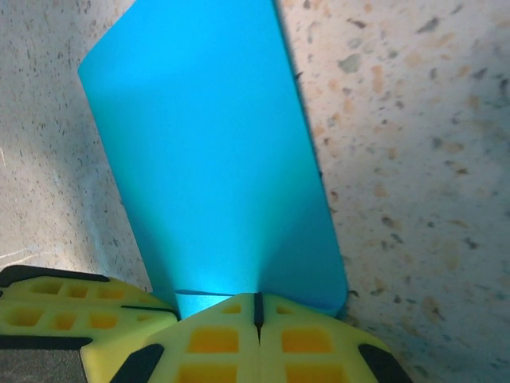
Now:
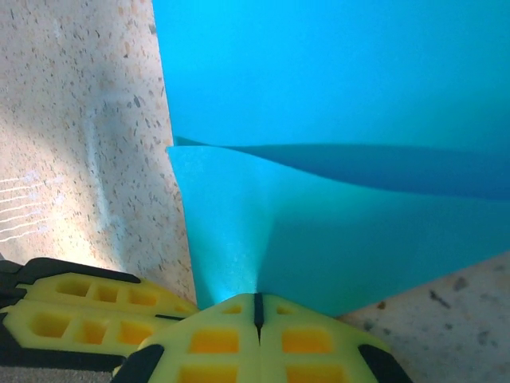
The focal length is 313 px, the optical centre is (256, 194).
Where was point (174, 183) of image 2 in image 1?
hidden
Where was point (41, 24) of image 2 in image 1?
[44, 168]
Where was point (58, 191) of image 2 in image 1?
hidden
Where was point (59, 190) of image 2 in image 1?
hidden
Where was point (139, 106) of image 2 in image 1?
[117, 246]
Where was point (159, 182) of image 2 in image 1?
hidden
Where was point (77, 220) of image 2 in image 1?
hidden
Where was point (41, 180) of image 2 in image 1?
hidden
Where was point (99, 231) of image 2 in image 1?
hidden
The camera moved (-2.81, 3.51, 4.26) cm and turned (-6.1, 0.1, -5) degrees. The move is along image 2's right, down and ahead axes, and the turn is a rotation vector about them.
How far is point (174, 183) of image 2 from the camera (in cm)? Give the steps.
Match in image 1: hidden, so can't triangulate
Depth by eye ≈ 11.0 cm
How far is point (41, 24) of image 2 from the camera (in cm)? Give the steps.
Match in image 1: (44, 168)
Lens distortion: small
Without the rotation = (44, 168) rotated by (6.1, -0.1, 5) degrees = (44, 115)
Disparity in y = 115 - 24 = 91 px
Pixels from centre = 115 - 194 = -79 px
Depth = (focal length × move down - pixels from centre × move ahead) / disparity = (313 × 3.51 - (-79) × 4.26) / 91 = (1098.63 - (-336.54)) / 91 = 1435.17 / 91 = 15.8 cm
